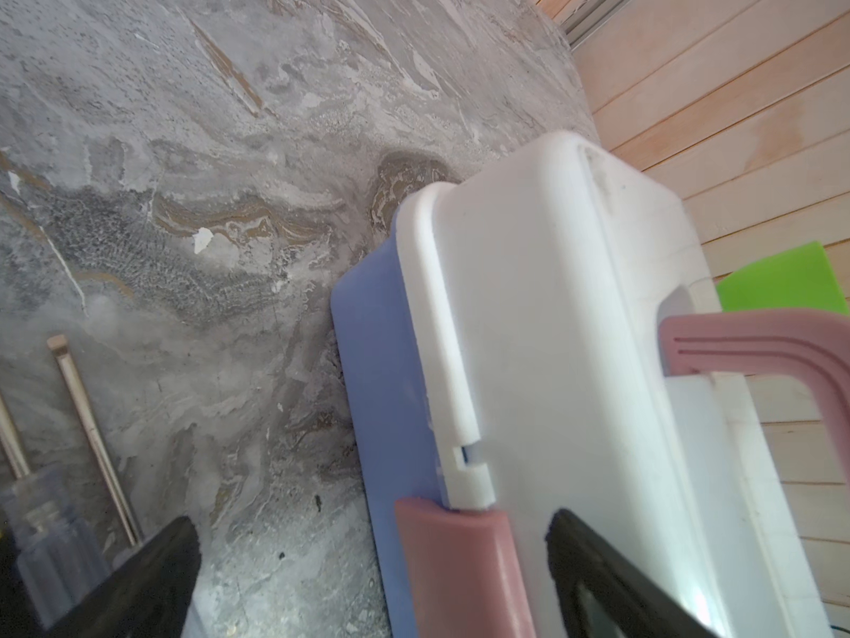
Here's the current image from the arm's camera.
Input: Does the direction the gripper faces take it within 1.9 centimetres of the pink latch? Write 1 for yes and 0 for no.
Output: 0
